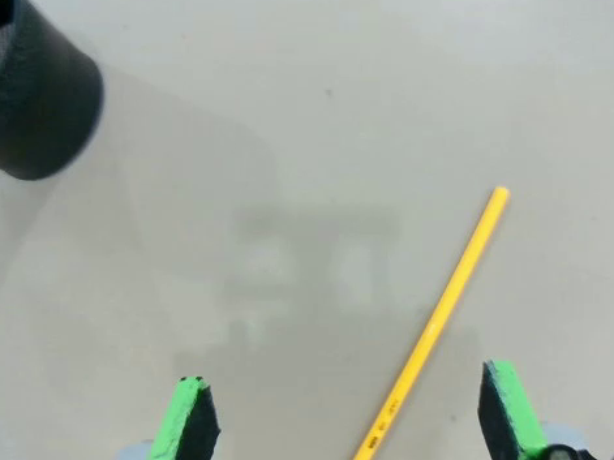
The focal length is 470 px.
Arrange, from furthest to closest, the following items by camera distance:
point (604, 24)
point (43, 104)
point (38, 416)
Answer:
point (604, 24), point (38, 416), point (43, 104)

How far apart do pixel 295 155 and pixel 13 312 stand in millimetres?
181

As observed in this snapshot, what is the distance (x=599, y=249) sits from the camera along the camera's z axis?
0.235 metres

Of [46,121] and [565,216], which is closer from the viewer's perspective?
[46,121]

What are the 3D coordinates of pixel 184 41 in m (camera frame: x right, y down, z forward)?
(-0.069, -0.105, 0.243)

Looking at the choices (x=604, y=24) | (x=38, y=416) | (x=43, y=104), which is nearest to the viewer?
(x=43, y=104)

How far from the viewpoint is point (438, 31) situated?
244 mm

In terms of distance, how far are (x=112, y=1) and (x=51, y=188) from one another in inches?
4.56

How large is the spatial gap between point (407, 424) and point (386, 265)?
0.278 feet

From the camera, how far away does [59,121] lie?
0.204 m

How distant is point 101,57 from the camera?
0.794ft

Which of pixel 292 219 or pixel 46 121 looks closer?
pixel 46 121

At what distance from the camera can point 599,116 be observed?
24.1 centimetres

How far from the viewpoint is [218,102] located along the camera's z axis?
0.787 feet

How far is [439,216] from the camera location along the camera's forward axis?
0.236 m

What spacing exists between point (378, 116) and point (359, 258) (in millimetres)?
75

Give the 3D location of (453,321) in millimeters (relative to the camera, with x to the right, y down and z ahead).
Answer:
(75, 46, 231)

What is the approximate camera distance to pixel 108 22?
0.800ft

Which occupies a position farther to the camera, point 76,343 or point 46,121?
point 76,343

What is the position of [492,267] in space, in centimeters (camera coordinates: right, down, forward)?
(9.7, 1.9, 23.4)

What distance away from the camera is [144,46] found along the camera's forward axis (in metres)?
0.243

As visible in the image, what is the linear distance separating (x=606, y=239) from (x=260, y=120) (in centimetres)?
20.6

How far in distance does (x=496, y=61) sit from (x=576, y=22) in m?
0.074
